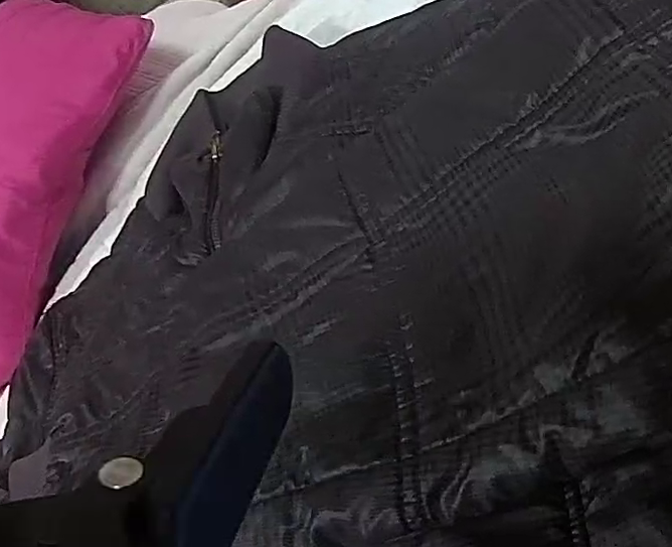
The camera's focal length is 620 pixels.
1. Which is the closer of the two, the spot at pixel (565,9) or the spot at pixel (474,72)?
spot at pixel (565,9)
2. Need the farther of the black quilted puffer jacket at (467,277) and the spot at pixel (43,87) from the camera.
spot at pixel (43,87)
3. What's the camera depth reading for the magenta cushion at (14,166) in centimeters?
51.6
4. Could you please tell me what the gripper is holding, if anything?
Nothing that can be seen
5. Q: distance between the black quilted puffer jacket at (467,277) and the magenta cushion at (14,166) in centimeters?
46.8
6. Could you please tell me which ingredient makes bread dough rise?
Yeast
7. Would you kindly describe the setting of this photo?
It looks like a bed with pale bedding.
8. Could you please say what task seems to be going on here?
The gripper seems to be about to handle or fold a dark jacket.
